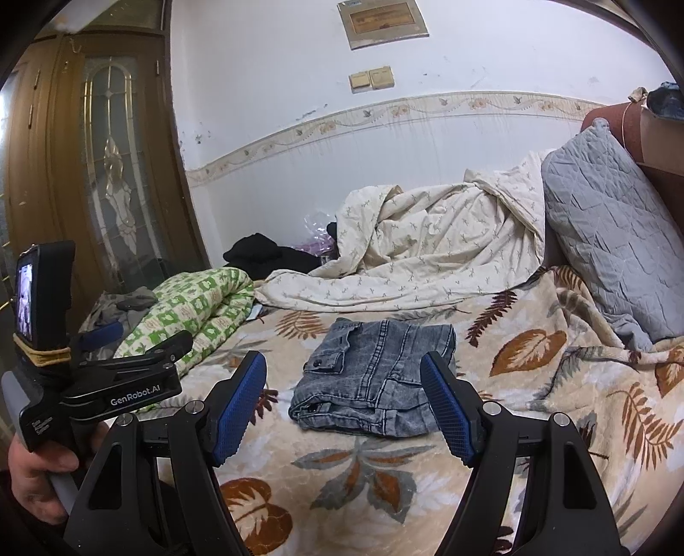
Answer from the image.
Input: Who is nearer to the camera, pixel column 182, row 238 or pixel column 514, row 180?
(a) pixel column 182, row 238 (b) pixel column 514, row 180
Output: b
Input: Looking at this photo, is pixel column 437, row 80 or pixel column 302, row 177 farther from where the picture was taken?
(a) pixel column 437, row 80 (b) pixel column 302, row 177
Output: b
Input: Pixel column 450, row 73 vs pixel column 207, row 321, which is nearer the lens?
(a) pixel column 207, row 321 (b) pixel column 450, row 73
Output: a
